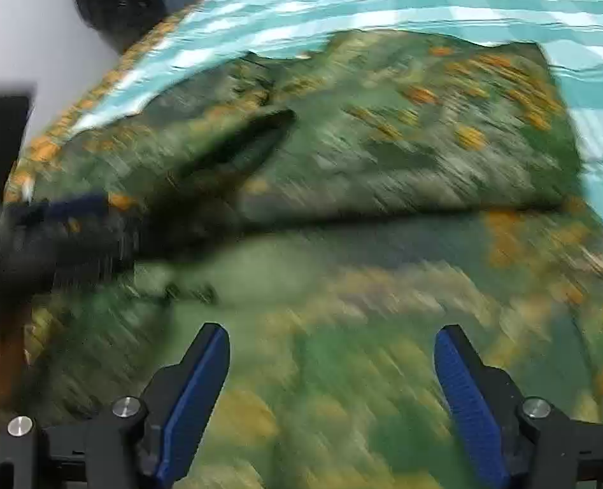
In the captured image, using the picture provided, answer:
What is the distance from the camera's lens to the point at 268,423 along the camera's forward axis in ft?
0.560

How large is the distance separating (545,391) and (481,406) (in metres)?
0.097

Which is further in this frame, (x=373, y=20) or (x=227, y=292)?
(x=373, y=20)

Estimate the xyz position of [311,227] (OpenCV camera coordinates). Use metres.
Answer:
(0.006, -0.011, 0.262)

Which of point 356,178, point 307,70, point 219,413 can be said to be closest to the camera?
point 219,413

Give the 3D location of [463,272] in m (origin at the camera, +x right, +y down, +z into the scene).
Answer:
(0.088, 0.016, 0.200)

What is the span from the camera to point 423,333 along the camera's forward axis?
17.9cm

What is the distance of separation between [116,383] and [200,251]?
11.4 centimetres

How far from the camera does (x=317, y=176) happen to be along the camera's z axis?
0.865 ft

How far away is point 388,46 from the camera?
0.401 metres

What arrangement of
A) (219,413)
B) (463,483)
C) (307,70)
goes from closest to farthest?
(463,483) < (219,413) < (307,70)

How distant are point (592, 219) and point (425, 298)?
127mm

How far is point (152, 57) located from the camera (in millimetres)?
764

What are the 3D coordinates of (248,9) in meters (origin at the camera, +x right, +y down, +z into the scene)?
(-0.132, -0.534, 0.773)

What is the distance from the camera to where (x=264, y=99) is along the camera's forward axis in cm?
41.6

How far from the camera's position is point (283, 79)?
0.438 m

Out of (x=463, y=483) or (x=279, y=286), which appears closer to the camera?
(x=463, y=483)

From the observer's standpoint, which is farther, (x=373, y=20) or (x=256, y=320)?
(x=373, y=20)

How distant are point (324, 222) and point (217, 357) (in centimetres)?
16.2

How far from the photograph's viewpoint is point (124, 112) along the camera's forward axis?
1.956 feet

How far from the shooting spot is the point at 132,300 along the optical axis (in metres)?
0.260

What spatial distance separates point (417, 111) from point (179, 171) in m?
0.192

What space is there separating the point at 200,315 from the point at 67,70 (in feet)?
7.586
